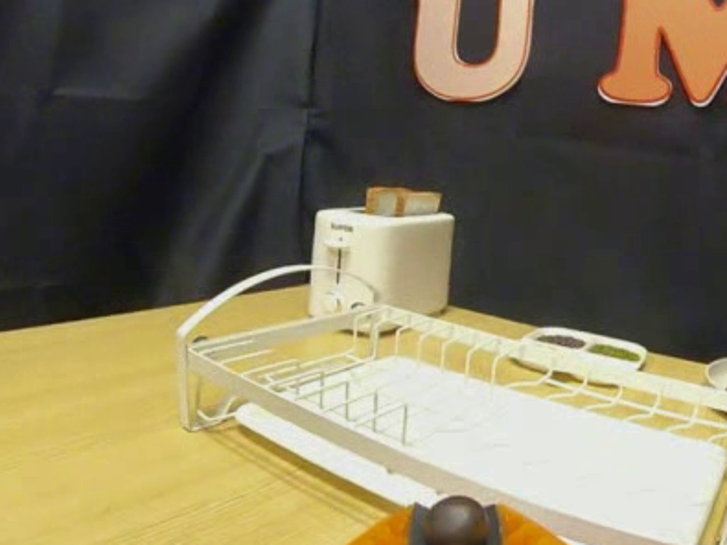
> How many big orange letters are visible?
Two big orange letters are visible.
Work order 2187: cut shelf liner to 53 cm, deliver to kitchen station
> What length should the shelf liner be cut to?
The shelf liner should be cut to 53 cm.
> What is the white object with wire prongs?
A dish rack
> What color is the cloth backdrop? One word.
Black
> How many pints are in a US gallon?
Eight pints
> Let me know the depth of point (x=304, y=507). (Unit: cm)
33.9 cm.
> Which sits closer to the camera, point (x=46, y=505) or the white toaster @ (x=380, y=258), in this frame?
Point (x=46, y=505).
